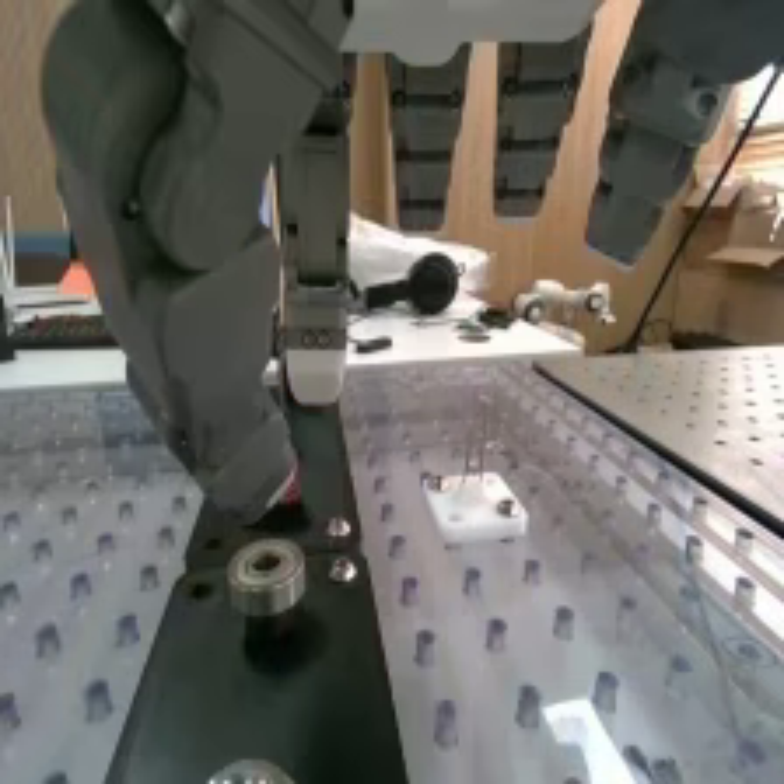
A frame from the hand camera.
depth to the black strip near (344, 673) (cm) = 13
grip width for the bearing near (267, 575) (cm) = 2
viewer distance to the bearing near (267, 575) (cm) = 14
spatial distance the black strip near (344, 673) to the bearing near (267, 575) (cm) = 3
